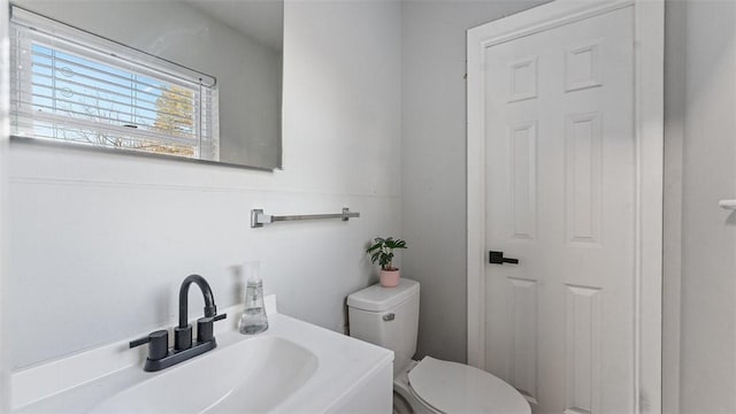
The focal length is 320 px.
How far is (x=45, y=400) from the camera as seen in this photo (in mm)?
596

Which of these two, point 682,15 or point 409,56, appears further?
point 409,56

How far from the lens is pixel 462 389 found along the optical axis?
3.87 ft

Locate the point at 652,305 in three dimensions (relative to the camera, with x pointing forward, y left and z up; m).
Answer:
(1.17, -1.05, -0.36)

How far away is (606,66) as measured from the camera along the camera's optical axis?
50.3 inches

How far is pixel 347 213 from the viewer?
4.52 ft

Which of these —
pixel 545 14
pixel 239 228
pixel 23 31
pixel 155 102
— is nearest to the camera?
pixel 23 31

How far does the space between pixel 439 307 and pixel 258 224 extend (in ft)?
3.55

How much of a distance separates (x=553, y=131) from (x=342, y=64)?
965mm

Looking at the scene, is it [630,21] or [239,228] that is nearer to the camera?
[239,228]

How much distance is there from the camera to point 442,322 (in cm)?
166

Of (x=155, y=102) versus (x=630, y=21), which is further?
(x=630, y=21)

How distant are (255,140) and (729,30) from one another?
1.39m

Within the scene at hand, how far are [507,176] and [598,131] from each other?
1.25 feet

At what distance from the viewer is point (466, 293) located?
5.20 ft

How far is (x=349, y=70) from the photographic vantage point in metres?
1.44

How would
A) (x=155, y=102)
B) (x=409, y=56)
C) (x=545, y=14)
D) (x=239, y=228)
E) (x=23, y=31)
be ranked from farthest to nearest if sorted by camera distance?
(x=409, y=56) > (x=545, y=14) > (x=239, y=228) > (x=155, y=102) > (x=23, y=31)

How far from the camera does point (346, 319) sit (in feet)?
4.47

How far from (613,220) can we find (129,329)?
5.35ft

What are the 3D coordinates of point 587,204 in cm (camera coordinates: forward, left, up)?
(133, -91, 1)

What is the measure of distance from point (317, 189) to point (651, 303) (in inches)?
51.7

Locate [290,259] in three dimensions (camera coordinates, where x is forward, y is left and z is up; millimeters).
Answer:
(1128, 275, -185)

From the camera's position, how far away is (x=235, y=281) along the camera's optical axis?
3.12 feet
